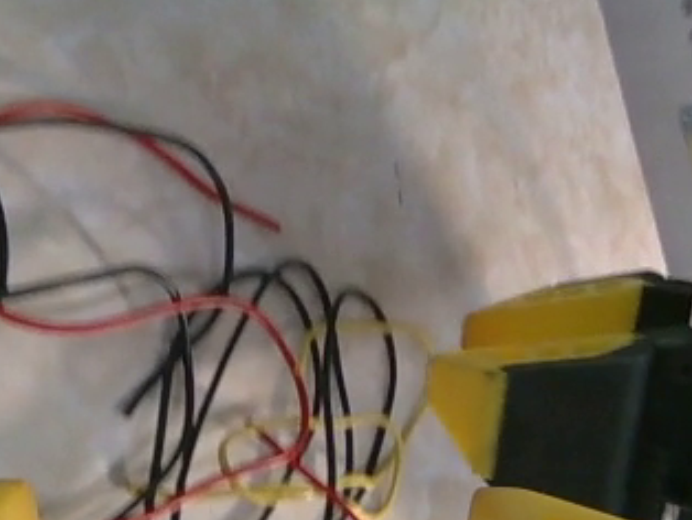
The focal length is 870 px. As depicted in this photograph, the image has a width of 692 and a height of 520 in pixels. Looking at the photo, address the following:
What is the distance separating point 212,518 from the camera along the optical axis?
30.4 centimetres

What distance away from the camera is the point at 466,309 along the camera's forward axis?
45.4 centimetres

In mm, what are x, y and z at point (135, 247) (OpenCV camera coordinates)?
(-72, -4, 292)

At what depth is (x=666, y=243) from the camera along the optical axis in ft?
2.466

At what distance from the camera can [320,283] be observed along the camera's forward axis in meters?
0.361

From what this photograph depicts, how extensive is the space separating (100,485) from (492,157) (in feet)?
1.014

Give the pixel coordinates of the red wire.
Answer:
[104,325]

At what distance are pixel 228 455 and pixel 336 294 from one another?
3.55 inches

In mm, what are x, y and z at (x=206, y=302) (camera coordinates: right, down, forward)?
(-48, 15, 294)

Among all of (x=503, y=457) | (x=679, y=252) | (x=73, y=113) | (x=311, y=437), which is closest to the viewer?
(x=503, y=457)

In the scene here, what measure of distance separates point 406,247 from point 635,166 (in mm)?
318

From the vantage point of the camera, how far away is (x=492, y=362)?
10.15 inches

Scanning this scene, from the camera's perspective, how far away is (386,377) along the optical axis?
1.291 feet

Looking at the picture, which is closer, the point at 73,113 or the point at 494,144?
the point at 73,113

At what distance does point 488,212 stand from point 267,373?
0.198 m

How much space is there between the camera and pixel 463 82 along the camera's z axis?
0.488 meters

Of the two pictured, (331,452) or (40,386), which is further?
(331,452)

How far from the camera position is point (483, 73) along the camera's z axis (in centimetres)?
50.6
